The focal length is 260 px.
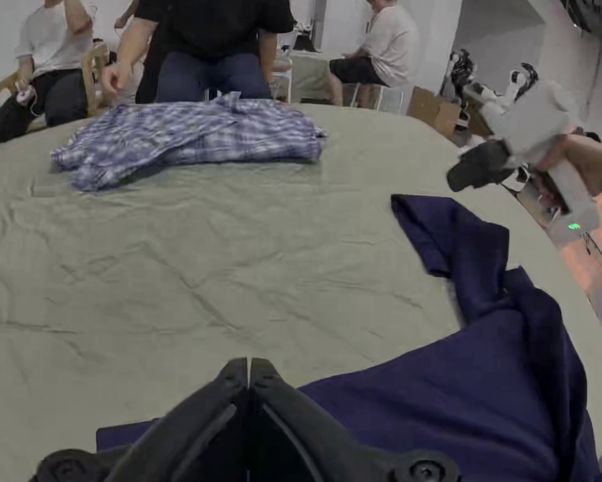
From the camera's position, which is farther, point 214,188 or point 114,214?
point 214,188

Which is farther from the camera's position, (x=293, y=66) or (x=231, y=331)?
(x=293, y=66)

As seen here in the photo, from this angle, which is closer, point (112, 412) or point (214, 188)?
point (112, 412)

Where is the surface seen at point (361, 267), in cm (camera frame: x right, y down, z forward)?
(7.4, 3.1, 31.8)

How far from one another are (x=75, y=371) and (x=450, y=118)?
2856mm

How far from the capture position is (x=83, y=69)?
0.648 metres

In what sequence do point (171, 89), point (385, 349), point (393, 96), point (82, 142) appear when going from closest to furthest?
1. point (385, 349)
2. point (82, 142)
3. point (171, 89)
4. point (393, 96)

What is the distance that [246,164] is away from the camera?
442 millimetres

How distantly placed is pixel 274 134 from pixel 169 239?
287 millimetres

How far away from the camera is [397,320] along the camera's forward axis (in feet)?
0.896

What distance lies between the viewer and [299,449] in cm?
6.5

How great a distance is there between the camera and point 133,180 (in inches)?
14.37

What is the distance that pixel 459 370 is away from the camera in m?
0.230

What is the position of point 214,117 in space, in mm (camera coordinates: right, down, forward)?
(-159, -244, 458)

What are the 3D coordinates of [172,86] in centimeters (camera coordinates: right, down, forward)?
(-40.3, -52.9, 71.5)

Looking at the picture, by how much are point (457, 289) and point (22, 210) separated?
68.9 cm

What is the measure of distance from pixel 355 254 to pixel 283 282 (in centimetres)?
10.6

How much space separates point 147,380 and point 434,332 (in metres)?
0.299

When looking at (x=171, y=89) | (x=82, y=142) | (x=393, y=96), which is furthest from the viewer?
(x=393, y=96)

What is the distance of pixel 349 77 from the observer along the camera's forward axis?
1.748m

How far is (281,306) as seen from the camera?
258mm

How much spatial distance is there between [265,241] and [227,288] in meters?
0.082

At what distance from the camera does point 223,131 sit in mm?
426
